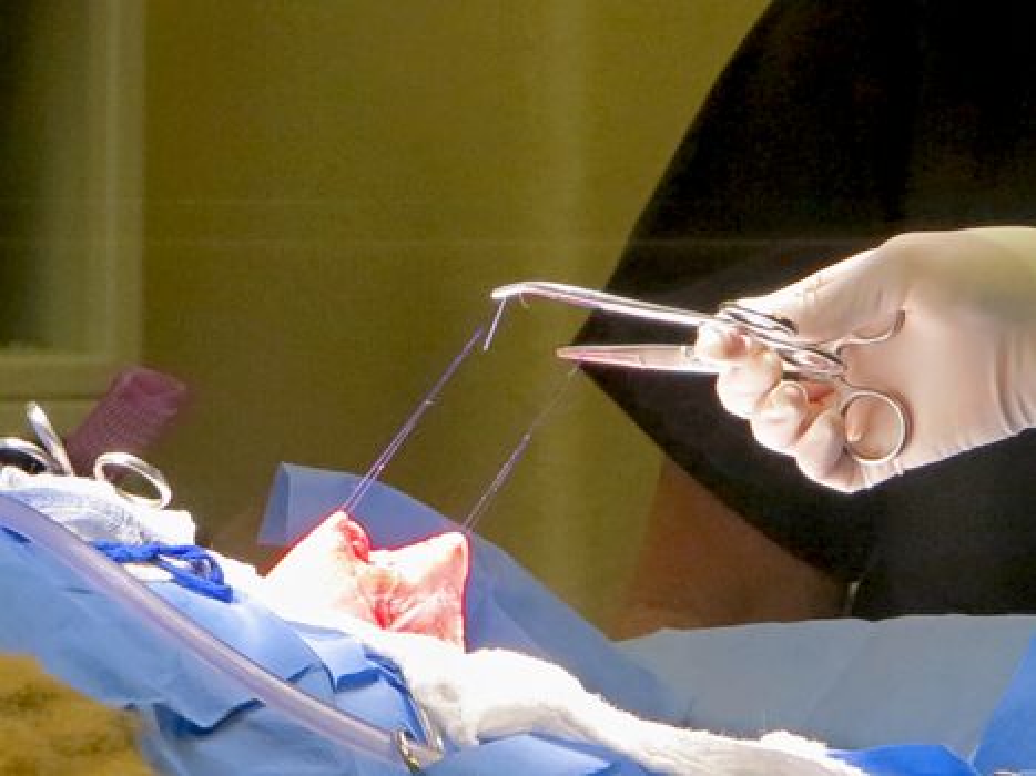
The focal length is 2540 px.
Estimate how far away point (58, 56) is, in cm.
115.5
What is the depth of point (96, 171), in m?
1.183
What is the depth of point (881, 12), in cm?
118.9
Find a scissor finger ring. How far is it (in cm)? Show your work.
Pixel: (897, 413)
Opposite edges: (866, 389), (886, 462)
Apparent size = √((886 − 866)² + (462 − 389)²) = 76 px
Actual size ≈ 2.9 cm
Depth = focal length × actual size / apparent size = 2540 × 2.9 / 76 = 96.9 cm
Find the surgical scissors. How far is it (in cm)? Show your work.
Pixel: (735, 320)
Opposite edges: (495, 289), (899, 400)
Apparent size = √((899 − 495)² + (400 − 289)²) = 419 px
Actual size ≈ 15.5 cm
Depth = focal length × actual size / apparent size = 2540 × 15.5 / 419 = 94.0 cm
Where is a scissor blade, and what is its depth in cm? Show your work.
Pixel: (640, 358)
Opposite edges: (555, 351), (715, 366)
Apparent size = √((715 − 555)² + (366 − 351)²) = 161 px
Actual size ≈ 6.0 cm
Depth = focal length × actual size / apparent size = 2540 × 6.0 / 161 = 94.7 cm
